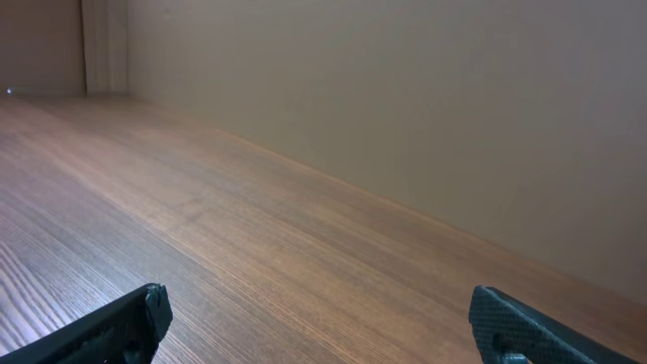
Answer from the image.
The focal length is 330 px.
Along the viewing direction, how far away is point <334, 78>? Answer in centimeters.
63.9 centimeters
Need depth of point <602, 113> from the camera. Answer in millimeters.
451 millimeters
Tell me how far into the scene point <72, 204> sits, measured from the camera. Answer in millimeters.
426 millimeters
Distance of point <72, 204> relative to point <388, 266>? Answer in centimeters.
42.8 centimeters
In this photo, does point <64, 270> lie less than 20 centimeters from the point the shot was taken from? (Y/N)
N
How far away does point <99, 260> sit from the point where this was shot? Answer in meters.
0.349 meters
